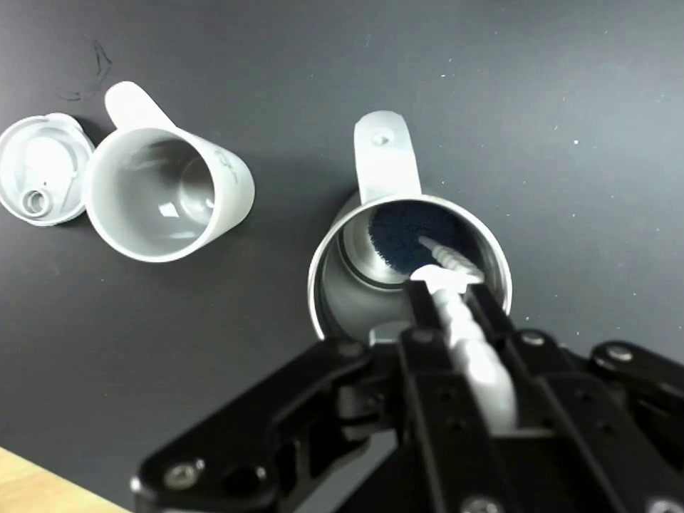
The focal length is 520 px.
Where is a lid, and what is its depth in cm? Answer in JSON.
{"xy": [43, 148], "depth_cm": 43.4}
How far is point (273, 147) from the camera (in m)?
0.438
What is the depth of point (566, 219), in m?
0.439
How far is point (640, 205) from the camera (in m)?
0.435
